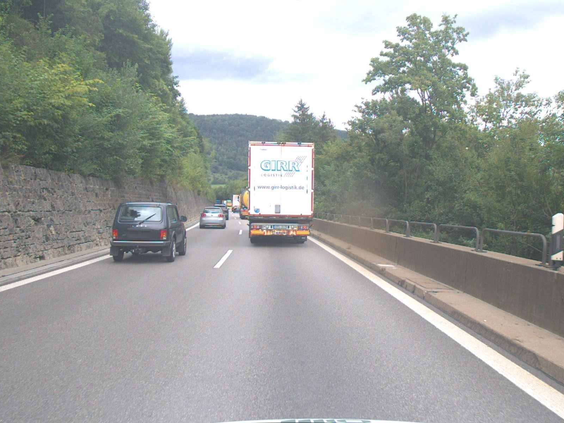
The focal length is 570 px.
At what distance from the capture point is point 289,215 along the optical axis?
21.5 meters

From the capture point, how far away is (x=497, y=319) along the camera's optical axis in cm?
754

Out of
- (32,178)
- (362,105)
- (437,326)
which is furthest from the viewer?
(362,105)

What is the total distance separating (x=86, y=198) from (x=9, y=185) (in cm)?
576

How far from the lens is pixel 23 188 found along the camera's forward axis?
14.7 m

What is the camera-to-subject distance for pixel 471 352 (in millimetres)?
6203

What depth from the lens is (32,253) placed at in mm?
14380

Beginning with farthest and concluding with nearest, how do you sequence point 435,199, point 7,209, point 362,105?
point 362,105, point 435,199, point 7,209

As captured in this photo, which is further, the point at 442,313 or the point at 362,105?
the point at 362,105

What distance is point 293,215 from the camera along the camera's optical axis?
21454 mm

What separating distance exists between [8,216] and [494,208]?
16155 millimetres

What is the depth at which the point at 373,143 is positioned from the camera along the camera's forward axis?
40400mm

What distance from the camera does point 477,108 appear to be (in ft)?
111

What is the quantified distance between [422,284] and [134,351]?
617 cm

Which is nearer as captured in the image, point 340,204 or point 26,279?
point 26,279

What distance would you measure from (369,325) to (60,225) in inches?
471

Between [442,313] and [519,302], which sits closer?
[519,302]

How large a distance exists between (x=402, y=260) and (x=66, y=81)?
1181cm

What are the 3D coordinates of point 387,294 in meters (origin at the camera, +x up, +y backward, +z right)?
(-1.46, -10.45, 1.94)

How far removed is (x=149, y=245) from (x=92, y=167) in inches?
305

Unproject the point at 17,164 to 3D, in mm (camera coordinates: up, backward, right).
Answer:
(1154, -14714, -6770)

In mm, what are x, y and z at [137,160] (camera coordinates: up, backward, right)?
(2397, -28082, -7094)

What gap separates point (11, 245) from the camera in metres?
13.3
